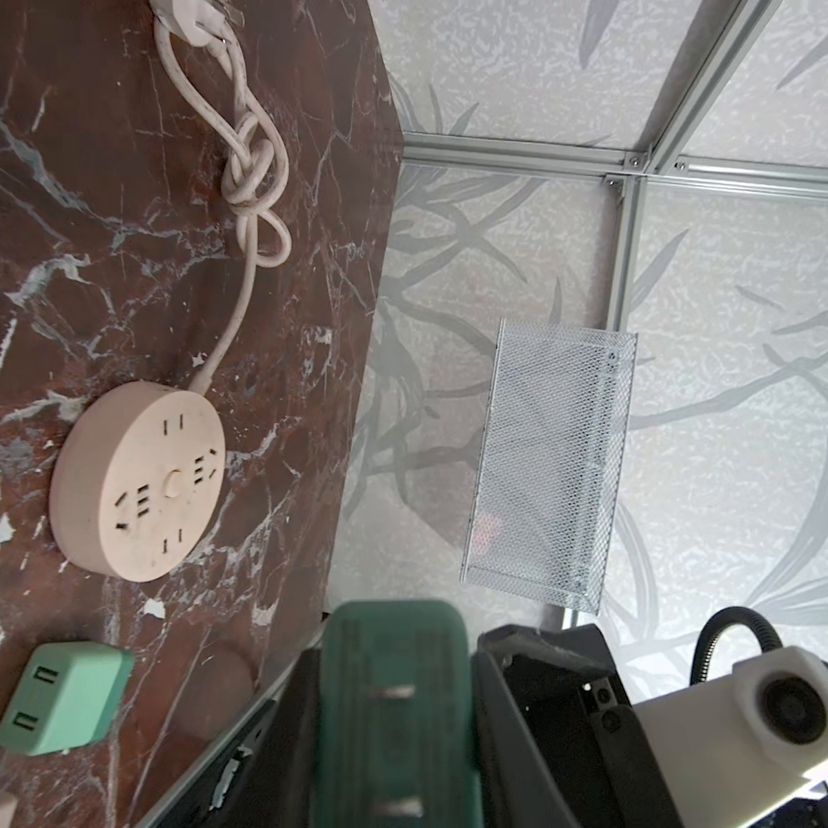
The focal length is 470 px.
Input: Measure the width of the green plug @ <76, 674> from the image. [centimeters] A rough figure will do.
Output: 5 cm
